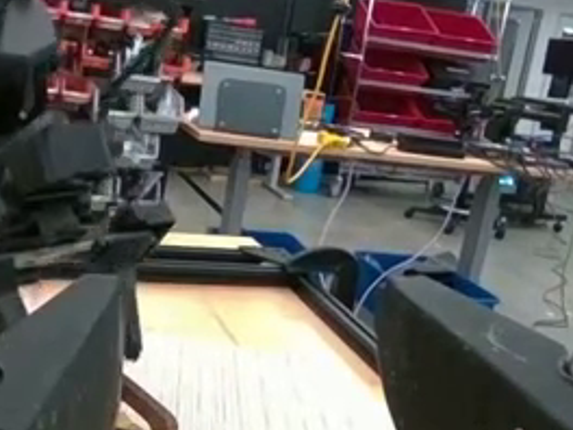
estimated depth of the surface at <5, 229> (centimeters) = 37.1
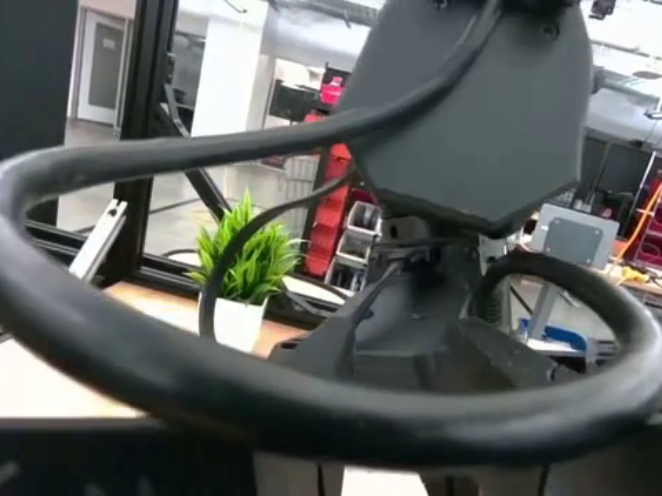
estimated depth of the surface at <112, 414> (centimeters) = 37.1
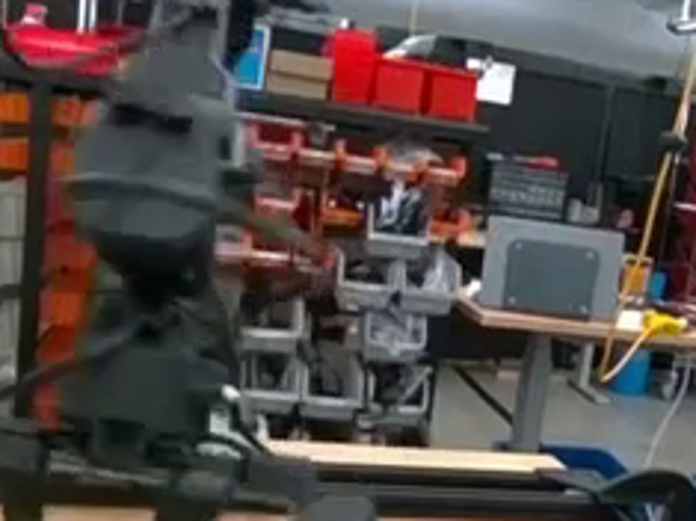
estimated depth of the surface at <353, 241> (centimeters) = 234.0
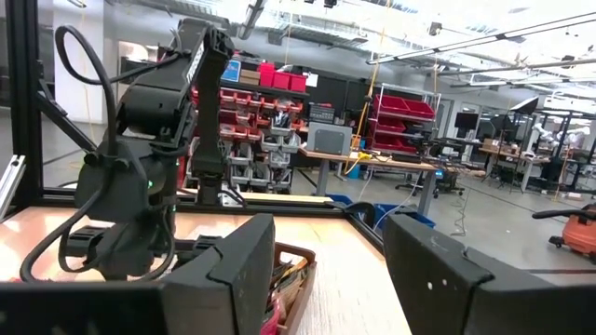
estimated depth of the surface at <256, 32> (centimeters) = 496.3
